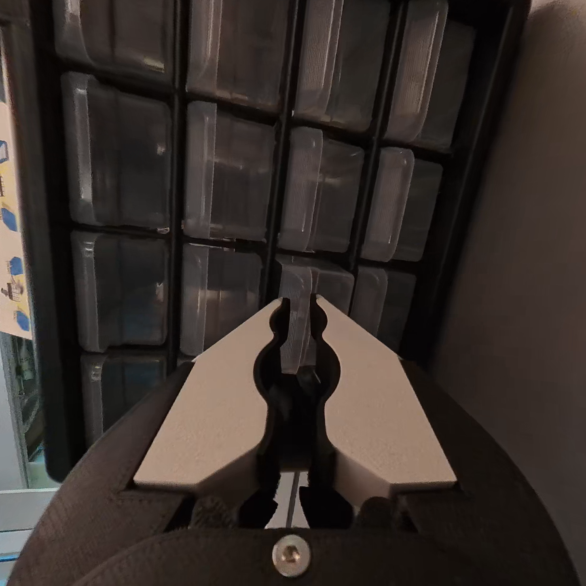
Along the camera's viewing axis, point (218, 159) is 0.155 metres out.
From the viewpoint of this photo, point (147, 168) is 0.153 metres away.
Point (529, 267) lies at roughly 0.146 metres from the camera.
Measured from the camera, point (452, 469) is 0.061 metres away.
